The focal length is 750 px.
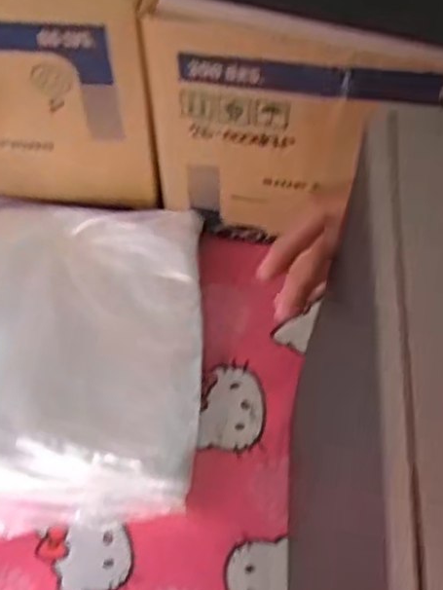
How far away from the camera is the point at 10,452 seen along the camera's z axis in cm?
60.4

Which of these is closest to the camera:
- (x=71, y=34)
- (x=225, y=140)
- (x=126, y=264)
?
(x=71, y=34)

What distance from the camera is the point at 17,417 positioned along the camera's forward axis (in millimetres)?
620

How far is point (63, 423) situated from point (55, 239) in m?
0.18

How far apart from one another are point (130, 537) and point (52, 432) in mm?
110

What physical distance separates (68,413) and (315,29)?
35.3cm

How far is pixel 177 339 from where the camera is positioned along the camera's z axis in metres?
0.66

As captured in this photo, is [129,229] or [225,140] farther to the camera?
[129,229]

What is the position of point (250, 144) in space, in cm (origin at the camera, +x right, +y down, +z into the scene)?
(2.2, -11.8, 60.9)

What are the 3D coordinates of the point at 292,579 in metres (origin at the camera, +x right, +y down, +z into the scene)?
(0.056, 0.222, 0.570)

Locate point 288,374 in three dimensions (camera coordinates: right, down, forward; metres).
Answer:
(0.059, 0.071, 0.667)

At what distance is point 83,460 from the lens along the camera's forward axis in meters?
0.59

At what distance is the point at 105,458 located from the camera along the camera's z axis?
592 millimetres

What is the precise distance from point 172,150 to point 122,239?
0.10 m

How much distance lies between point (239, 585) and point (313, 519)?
0.08m

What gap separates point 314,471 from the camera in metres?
0.57

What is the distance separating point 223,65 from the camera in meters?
0.54

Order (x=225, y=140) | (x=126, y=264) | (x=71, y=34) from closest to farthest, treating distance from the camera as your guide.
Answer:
1. (x=71, y=34)
2. (x=225, y=140)
3. (x=126, y=264)

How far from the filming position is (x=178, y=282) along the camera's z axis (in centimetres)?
67.5

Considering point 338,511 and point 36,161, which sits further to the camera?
point 36,161

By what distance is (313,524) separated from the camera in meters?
0.57

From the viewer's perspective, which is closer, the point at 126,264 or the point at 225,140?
the point at 225,140

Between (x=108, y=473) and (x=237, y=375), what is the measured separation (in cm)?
14.9
